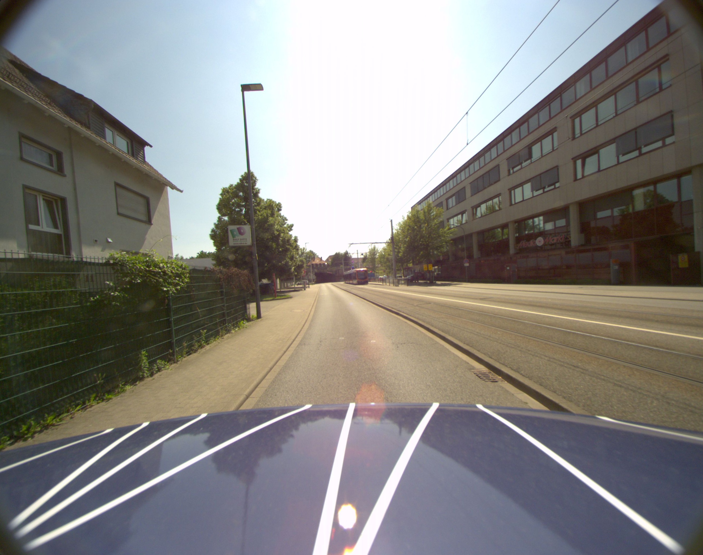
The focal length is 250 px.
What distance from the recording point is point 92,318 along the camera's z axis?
125 inches

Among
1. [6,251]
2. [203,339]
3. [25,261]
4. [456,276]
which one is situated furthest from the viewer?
[456,276]

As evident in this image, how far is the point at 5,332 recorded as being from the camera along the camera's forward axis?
7.92 feet

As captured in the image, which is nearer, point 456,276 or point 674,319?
point 674,319

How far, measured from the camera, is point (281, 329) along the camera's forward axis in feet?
27.0

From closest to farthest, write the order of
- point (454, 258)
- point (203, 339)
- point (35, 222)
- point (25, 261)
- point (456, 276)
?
point (203, 339) < point (25, 261) < point (35, 222) < point (456, 276) < point (454, 258)

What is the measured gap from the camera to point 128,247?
1148 cm

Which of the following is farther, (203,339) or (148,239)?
(148,239)

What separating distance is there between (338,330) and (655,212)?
24293 mm

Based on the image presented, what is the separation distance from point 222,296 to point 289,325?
2.74 m

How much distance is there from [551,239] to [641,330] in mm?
23893

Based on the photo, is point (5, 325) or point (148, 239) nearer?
point (5, 325)

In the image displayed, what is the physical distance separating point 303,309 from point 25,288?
1134 centimetres

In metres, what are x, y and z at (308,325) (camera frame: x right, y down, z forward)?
(-1.64, 1.66, 9.10)

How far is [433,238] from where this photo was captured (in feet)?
118

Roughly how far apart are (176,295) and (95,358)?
1.80 metres

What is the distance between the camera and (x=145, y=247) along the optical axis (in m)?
12.6

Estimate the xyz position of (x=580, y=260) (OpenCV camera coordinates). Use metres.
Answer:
(18.97, -1.65, 20.56)

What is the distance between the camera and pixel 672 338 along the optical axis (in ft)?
15.6

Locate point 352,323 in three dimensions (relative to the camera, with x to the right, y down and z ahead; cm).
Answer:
(-2, 158, 894)

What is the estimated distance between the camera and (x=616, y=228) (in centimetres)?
1957

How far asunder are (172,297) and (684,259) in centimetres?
2531

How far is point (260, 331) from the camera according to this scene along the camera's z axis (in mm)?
7992
